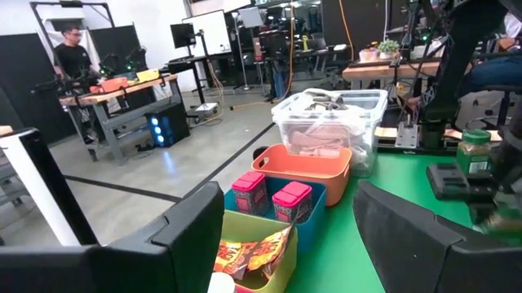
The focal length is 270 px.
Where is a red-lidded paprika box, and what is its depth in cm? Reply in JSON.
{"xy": [249, 186], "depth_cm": 50.9}
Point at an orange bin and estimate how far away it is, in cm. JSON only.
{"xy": [316, 169], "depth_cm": 65.0}
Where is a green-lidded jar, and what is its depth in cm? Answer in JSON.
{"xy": [474, 149], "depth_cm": 49.9}
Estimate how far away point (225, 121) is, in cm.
406.7
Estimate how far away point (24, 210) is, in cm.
248.6
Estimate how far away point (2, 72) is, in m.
3.36
